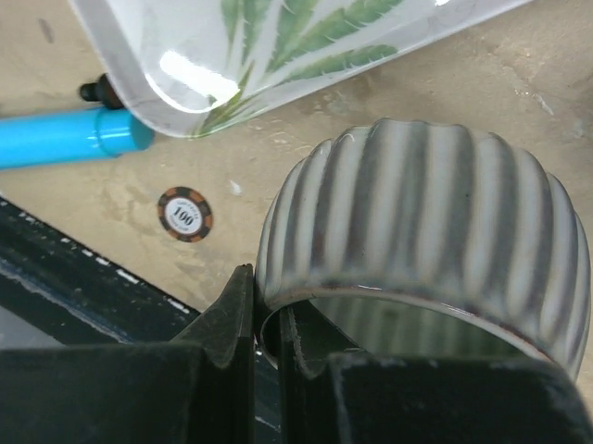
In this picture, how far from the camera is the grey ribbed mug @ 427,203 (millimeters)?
97
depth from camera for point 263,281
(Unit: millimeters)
115
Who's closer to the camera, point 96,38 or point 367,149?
point 367,149
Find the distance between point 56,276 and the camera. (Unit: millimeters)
318
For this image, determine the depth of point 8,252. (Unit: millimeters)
320
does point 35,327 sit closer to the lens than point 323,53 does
no
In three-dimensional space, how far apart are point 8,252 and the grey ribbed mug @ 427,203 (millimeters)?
353
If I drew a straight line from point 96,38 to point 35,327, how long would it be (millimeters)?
271
